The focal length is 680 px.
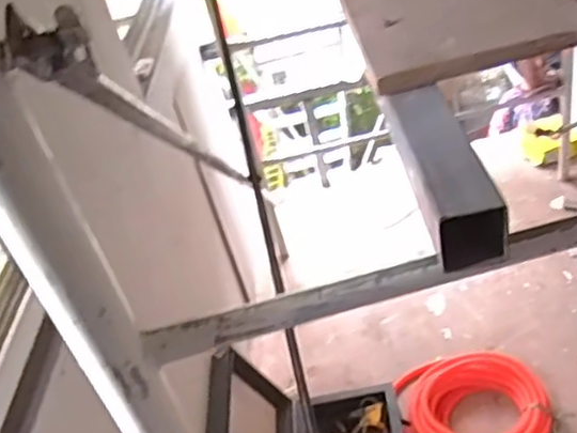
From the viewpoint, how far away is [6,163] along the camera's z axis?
399mm

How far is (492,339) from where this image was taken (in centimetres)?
223.6

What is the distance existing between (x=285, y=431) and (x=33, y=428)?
1111 millimetres

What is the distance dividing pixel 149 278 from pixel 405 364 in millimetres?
863

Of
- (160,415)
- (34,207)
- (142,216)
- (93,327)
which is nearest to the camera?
(34,207)

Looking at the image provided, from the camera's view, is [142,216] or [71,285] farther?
[142,216]

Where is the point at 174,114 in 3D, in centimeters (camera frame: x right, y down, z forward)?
(-32.0, -29.3, 212.9)

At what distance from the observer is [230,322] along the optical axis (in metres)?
0.49

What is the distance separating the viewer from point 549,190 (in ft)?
8.95

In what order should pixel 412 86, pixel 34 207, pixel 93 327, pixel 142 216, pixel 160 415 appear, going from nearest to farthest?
pixel 34 207, pixel 93 327, pixel 160 415, pixel 412 86, pixel 142 216

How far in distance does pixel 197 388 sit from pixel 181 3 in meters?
1.47

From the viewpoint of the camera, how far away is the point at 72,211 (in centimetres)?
43.9

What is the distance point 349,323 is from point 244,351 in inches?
14.74

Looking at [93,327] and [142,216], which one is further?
[142,216]

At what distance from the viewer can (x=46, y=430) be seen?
2.958 ft

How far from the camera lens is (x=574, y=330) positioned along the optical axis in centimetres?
214.6

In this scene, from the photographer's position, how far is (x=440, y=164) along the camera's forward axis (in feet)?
1.65

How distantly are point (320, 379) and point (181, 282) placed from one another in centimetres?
54.2

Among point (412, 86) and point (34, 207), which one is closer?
point (34, 207)

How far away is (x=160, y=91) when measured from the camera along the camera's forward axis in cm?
203.3

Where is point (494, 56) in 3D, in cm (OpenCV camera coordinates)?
(18.4, -14.4, 59.5)

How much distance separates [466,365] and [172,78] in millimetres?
1190

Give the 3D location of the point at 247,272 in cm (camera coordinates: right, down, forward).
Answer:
(-13.8, 20.3, 248.9)
